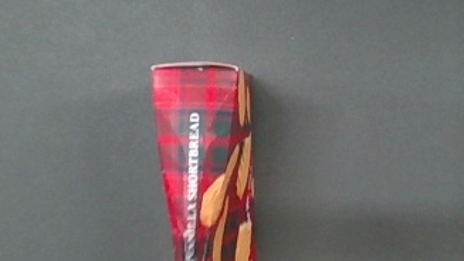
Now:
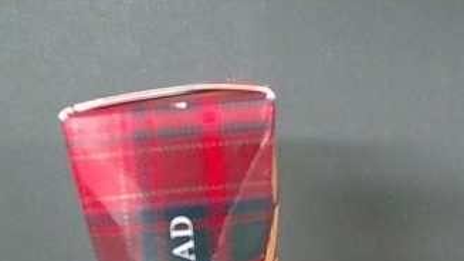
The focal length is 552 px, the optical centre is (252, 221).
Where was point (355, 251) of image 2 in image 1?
[327, 246]
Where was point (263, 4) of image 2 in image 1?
out of view
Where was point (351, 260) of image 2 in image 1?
[323, 255]
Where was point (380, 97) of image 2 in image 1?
[349, 82]
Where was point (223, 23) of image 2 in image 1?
[182, 6]
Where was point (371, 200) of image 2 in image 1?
[342, 191]
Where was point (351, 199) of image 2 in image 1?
[321, 190]
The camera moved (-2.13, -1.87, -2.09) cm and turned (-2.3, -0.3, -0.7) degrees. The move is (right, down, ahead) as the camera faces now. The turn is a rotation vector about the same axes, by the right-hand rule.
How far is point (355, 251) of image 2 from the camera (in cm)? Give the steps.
In image 1: (327, 246)
Lens distortion: small
With the camera's turn undone = (327, 246) rotated by (2.3, 0.3, 0.7) degrees = (330, 225)
Shift in y = 225 - 251 = -26 px
Pixels from centre = 225 - 221 = 4 px
Depth = (focal length * move down - pixels from centre * move ahead) / shift = (552 * (-1.87) - 4 * (-2.09)) / (-26) = (-1032.24 - (-8.36)) / (-26) = -1023.88 / (-26) = 39.4 cm
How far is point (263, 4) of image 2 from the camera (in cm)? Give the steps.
In image 1: out of view, so can't triangulate
Depth: about 35.4 cm
